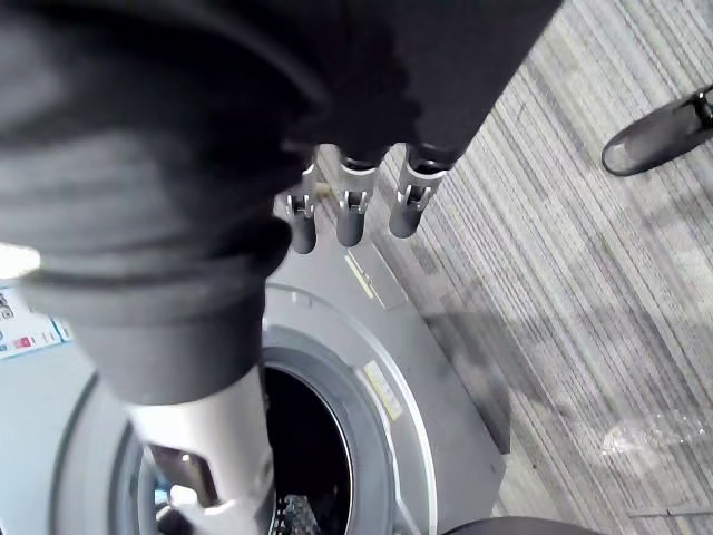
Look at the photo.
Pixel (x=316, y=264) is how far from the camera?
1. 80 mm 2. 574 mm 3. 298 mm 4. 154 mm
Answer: 2
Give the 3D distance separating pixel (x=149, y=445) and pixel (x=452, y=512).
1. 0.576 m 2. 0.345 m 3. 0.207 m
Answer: 1
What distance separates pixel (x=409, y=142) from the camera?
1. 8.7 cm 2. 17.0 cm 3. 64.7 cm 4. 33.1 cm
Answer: 1
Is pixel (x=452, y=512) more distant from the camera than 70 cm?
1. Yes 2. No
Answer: 2
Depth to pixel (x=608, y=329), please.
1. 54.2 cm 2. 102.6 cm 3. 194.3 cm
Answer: 1
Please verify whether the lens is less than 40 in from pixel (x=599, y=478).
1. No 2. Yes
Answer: 2
